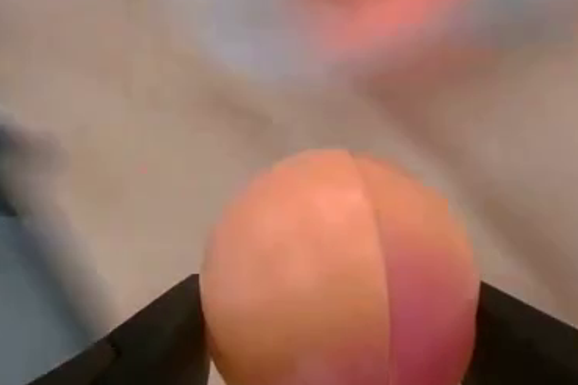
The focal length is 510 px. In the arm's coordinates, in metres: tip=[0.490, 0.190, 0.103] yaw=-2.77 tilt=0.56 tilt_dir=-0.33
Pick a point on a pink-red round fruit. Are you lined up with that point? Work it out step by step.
Pink-red round fruit: at (335, 291)
Where the gripper would land: (345, 295)
Offset right in the image ≈ 0.010 m
Offset up in the image ≈ 0.006 m
Image right, in the arm's axes = (cos(yaw), sin(yaw)) = (cos(-2.77), sin(-2.77)) = (-0.932, -0.363)
Image up, in the arm's axes = (-sin(yaw), cos(yaw)) = (0.363, -0.932)
Move = offset right × image right + offset up × image up = 0.010 × (-0.932, -0.363) + 0.006 × (0.363, -0.932) = (-0.007, -0.009) m
Goal = tip + move = (0.490, 0.190) + (-0.007, -0.009) = (0.483, 0.181) m
Distance to move = √((-0.007)² + (-0.009)²) = 0.011 m
Lined up (within 0.02 m)? 0.011 < 0.02, so yes
